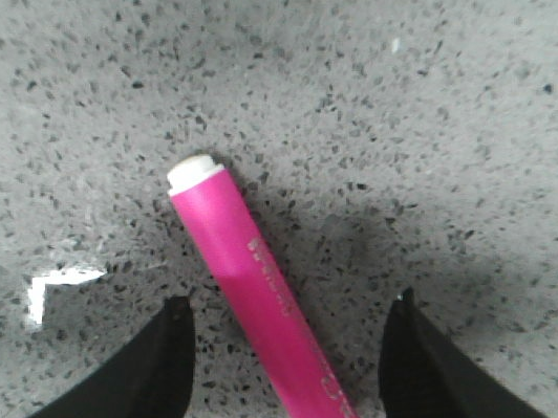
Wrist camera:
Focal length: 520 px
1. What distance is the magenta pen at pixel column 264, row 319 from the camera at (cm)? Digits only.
12.8
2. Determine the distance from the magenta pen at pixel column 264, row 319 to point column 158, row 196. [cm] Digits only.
4.2
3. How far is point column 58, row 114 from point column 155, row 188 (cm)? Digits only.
3.0
